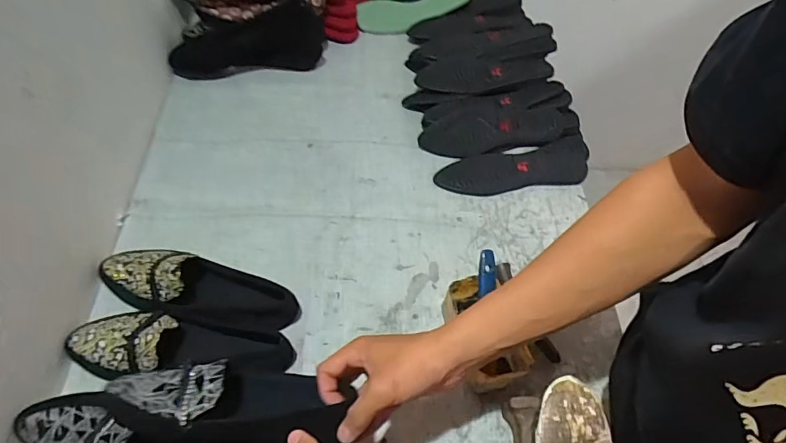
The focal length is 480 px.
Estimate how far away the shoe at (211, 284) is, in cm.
60.1
